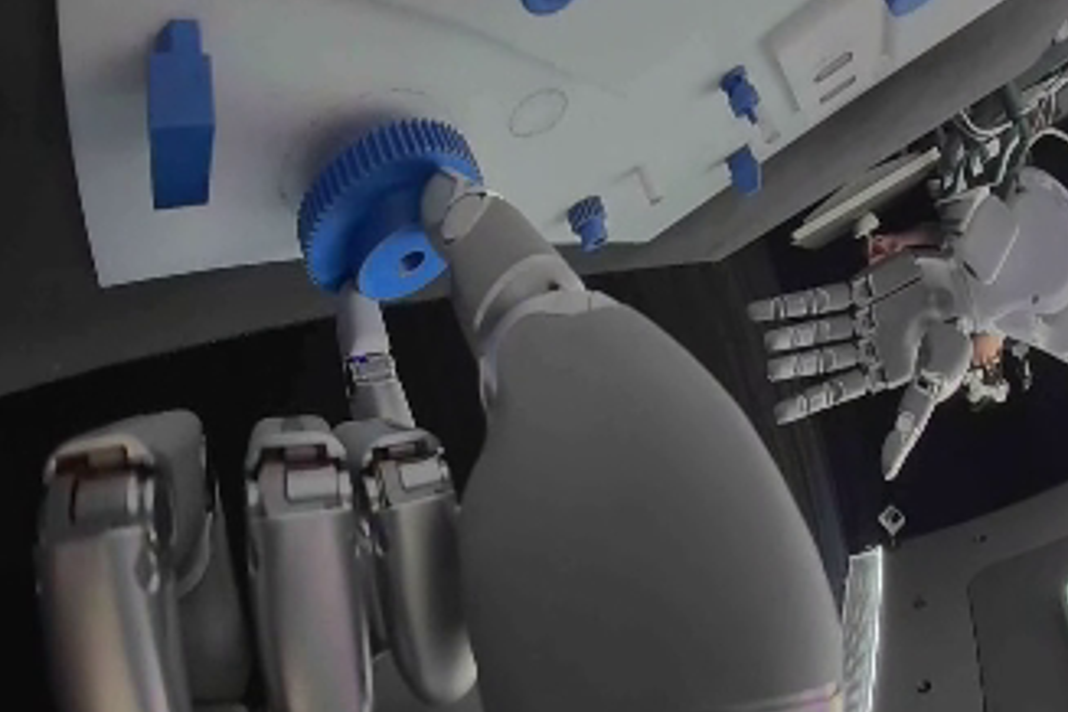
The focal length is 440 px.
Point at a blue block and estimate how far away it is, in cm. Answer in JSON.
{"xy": [178, 66], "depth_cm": 6.4}
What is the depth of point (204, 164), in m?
0.073
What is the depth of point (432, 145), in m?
0.126
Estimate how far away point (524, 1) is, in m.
0.071
